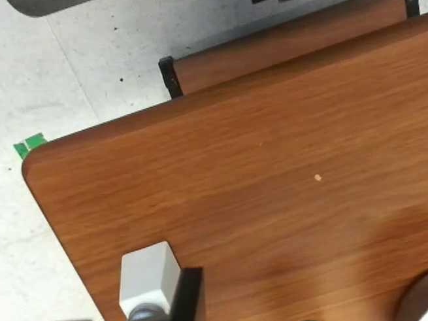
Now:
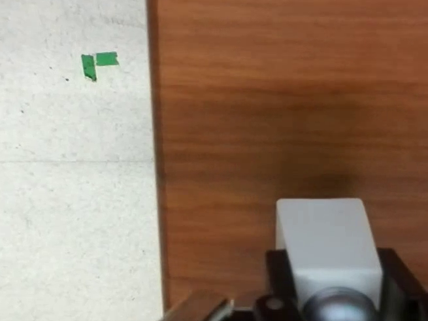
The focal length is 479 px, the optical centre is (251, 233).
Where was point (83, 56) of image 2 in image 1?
[15, 145]
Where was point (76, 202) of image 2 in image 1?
[58, 265]
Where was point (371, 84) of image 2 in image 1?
[168, 194]
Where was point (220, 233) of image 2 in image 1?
hidden
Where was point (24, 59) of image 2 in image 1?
out of view
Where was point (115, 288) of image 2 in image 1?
out of view
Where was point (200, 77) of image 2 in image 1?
[76, 223]
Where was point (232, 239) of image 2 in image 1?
hidden
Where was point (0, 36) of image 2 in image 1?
out of view
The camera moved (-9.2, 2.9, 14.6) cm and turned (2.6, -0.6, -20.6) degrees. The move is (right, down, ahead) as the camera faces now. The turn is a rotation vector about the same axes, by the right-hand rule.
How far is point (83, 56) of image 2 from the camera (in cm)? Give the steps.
Match in image 1: (15, 145)
Lens distortion: small
Without the rotation = (15, 145) rotated by (-2.6, 0.6, 20.6) degrees = (65, 92)
Parallax in y = 92 - 56 = 36 px
Pixels from centre = 92 - 233 = -141 px
Depth = (focal length * move down - pixels from centre * move ahead) / parallax = (479 * 2.9 - (-141) * 14.6) / 36 = (1389.1 - (-2058.6)) / 36 = 3447.7 / 36 = 95.8 cm
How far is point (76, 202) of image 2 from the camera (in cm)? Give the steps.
Match in image 1: (58, 265)
Lens distortion: small
Without the rotation = (58, 265) rotated by (-2.6, 0.6, 20.6) degrees = (61, 217)
Parallax in x = 61 - 76 = -15 px
Pixels from centre = 61 - 251 = -190 px
Depth = (focal length * move right - pixels from centre * move ahead) / parallax = (479 * (-9.2) - (-190) * 14.6) / (-15) = (-4406.8 - (-2774)) / (-15) = -1632.8 / (-15) = 108.9 cm
